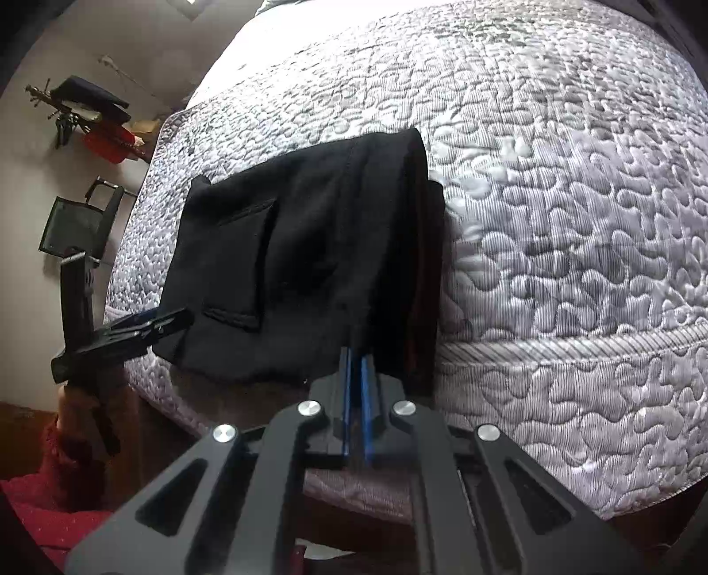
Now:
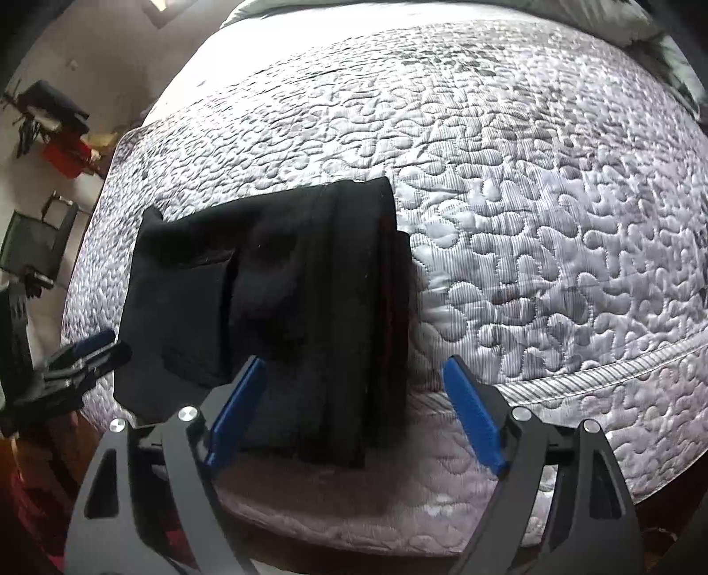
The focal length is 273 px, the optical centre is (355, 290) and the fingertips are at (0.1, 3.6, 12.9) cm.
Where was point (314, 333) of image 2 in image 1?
[343, 265]
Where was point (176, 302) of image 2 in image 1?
[217, 254]
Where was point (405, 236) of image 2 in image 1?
[439, 186]
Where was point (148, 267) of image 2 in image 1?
[193, 229]
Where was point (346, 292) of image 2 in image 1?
[374, 227]
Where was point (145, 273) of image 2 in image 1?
[191, 235]
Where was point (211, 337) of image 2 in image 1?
[247, 281]
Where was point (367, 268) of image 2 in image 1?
[395, 203]
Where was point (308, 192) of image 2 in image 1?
[342, 144]
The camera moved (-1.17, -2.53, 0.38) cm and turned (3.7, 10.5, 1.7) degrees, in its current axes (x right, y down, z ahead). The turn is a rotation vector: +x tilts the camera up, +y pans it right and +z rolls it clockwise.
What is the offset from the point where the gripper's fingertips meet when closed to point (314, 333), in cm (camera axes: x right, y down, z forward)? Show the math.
In image 1: (343, 265)
Lens distortion: small
Without the rotation = (343, 265) rotated by (-3.7, -10.5, -1.7) degrees = (292, 283)
Parallax in y = 283 - 333 = -50 px
Pixels from centre = 283 - 290 = -7 px
Depth = (focal length * move down - pixels from centre * move ahead) / parallax = (273 * (-2.53) - (-7) * 0.38) / (-50) = (-690.69 - (-2.66)) / (-50) = -688.03 / (-50) = 13.8 cm
Right of the camera = (x - centre x) * depth / focal length = (314 - 355) * 13.8 / 273 = -2.1 cm
Down from the camera = (y - centre y) * depth / focal length = (333 - 290) * 13.8 / 273 = 2.2 cm
From the fingertips = (right, down, depth) - fingertips = (-2.1, 2.2, 13.8) - (0.1, 3.6, 12.9) = (-2.2, -1.4, 0.9) cm
Would closing now pinch that exact spot? maybe
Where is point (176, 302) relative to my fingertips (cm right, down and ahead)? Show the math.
In image 1: (217, 254)
Lens distortion: too large to triangulate
Depth ~ 19.3 cm
Right of the camera ~ -15.1 cm
Down from the camera ~ 1.0 cm
From the fingertips = (right, down, depth) - fingertips = (-15.1, 1.0, 19.3) - (0.1, 3.6, 12.9) = (-15.2, -2.6, 6.4) cm
Would closing now pinch that exact spot? no
